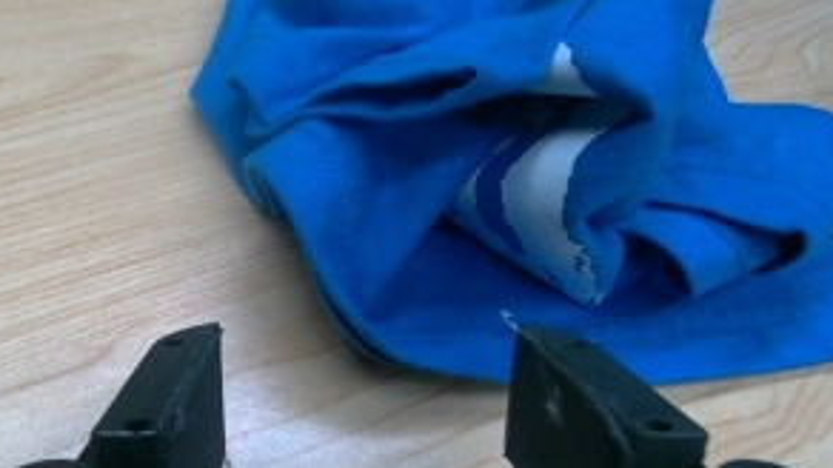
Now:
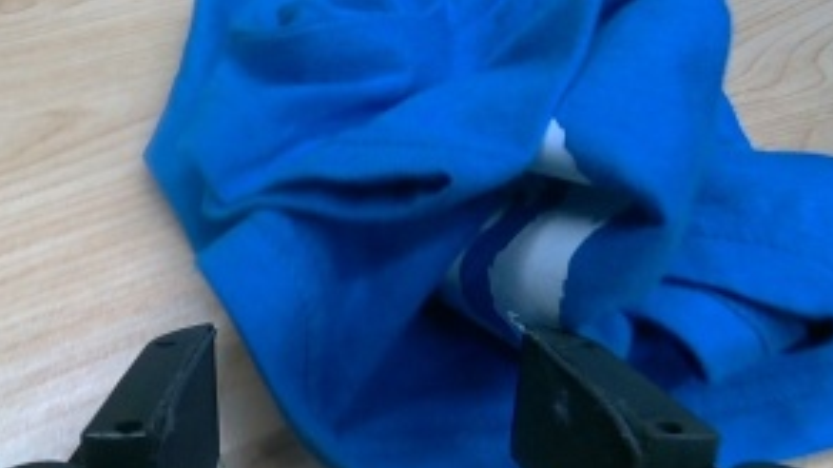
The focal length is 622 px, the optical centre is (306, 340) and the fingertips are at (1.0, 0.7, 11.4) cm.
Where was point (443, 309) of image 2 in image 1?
[457, 230]
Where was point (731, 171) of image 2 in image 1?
[714, 118]
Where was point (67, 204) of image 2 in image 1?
[118, 131]
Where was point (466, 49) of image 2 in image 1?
[483, 5]
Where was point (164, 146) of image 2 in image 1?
[209, 83]
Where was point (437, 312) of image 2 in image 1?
[453, 232]
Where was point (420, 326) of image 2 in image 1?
[439, 240]
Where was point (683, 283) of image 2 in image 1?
[671, 207]
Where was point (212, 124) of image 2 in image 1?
[257, 57]
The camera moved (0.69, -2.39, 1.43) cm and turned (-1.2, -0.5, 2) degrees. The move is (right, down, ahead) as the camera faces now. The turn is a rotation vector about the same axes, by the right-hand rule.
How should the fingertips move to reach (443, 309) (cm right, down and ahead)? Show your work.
In image 1: (457, 230)
Lens distortion: small
With the camera's turn undone = (457, 230) rotated by (1.2, 0.5, -2) degrees = (459, 211)
Parallax in y = 211 - 309 = -98 px
Pixels from centre = 211 - 340 = -129 px
Depth = (focal length * move down - pixels from centre * move ahead) / parallax = (622 * (-2.39) - (-129) * 1.43) / (-98) = (-1486.58 - (-184.47)) / (-98) = -1302.11 / (-98) = 13.3 cm
Right of the camera = (x - centre x) * depth / focal length = (443 - 306) * 13.3 / 622 = 2.9 cm
Down from the camera = (y - centre y) * depth / focal length = (309 - 340) * 13.3 / 622 = -0.7 cm
From the fingertips = (right, down, depth) - fingertips = (2.9, -0.7, 13.3) - (1.0, 0.7, 11.4) = (1.9, -1.4, 1.9) cm
If I closed now, would that point be between the fingertips? no
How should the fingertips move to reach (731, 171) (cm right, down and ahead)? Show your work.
In image 1: (714, 118)
Lens distortion: small
With the camera's turn undone = (714, 118) rotated by (1.2, 0.5, -2) degrees = (717, 87)
Parallax in y = 87 - 171 = -84 px
Pixels from centre = 87 - 340 = -253 px
Depth = (focal length * move down - pixels from centre * move ahead) / parallax = (622 * (-2.39) - (-253) * 1.43) / (-84) = (-1486.58 - (-361.79)) / (-84) = -1124.79 / (-84) = 13.4 cm
Right of the camera = (x - centre x) * depth / focal length = (731 - 306) * 13.4 / 622 = 9.2 cm
Down from the camera = (y - centre y) * depth / focal length = (171 - 340) * 13.4 / 622 = -3.6 cm
From the fingertips = (right, down, depth) - fingertips = (9.2, -3.6, 13.4) - (1.0, 0.7, 11.4) = (8.2, -4.3, 2.0) cm
If I closed now, would that point be between the fingertips? no
